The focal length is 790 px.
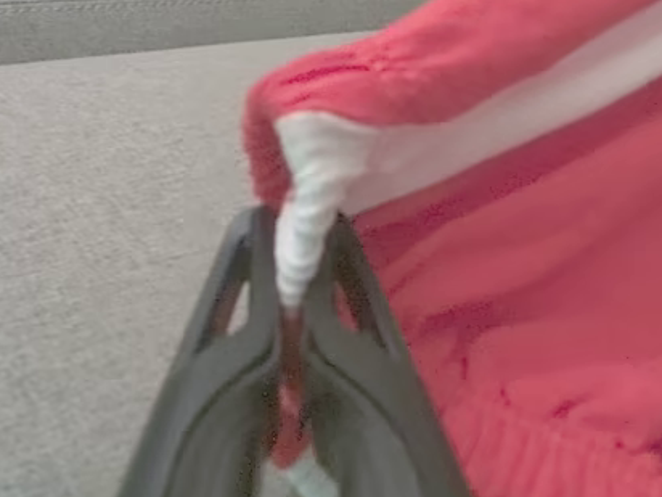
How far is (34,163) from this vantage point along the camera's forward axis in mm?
223

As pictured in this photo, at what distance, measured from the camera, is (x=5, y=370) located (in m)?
0.161

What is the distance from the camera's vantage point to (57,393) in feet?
0.524

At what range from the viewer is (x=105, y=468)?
0.488 feet

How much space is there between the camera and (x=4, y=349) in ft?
0.542

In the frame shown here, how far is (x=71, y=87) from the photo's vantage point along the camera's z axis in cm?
26.5
